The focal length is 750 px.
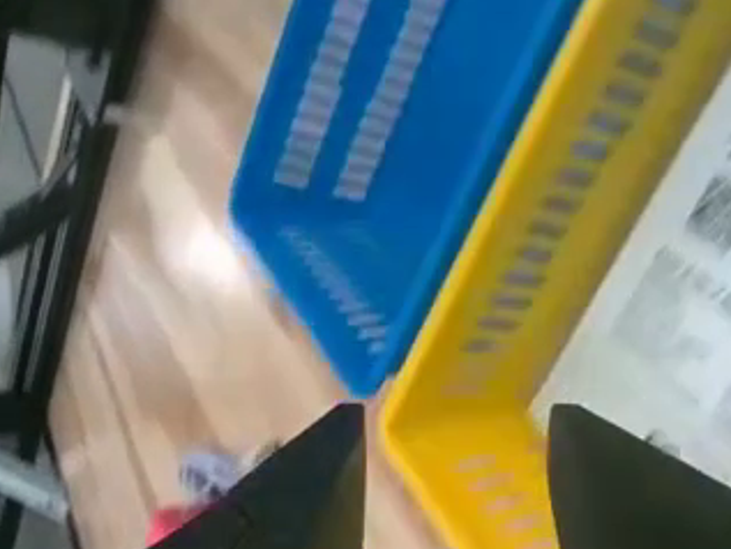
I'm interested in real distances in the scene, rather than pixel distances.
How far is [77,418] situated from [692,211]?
22.18 inches

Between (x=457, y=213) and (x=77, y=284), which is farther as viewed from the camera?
(x=77, y=284)

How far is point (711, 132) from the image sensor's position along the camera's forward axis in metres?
0.166

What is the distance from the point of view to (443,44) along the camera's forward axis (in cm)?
27.1

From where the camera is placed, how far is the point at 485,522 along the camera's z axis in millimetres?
176

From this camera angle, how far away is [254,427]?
374 mm

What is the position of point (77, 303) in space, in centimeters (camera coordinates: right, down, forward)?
(-24.1, 2.5, 63.0)

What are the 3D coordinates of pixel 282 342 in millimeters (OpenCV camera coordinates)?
(-40, 33, 359)

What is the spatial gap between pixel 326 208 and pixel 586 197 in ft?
0.428

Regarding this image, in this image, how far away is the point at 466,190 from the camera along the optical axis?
0.586 ft

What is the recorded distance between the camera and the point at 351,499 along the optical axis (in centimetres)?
8.4

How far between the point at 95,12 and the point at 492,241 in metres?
0.452

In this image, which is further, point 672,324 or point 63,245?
point 63,245

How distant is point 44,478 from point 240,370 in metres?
0.348

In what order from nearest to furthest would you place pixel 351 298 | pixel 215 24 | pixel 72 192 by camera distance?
pixel 351 298
pixel 215 24
pixel 72 192

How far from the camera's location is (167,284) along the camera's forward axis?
0.477 meters

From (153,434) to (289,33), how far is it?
12.37 inches

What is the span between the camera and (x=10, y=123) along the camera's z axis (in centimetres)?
92.6

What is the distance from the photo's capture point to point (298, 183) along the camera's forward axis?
0.926 ft

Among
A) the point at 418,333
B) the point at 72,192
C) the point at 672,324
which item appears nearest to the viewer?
the point at 672,324

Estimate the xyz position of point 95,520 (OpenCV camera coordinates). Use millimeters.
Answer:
(-205, 187, 564)

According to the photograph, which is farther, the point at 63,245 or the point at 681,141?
the point at 63,245
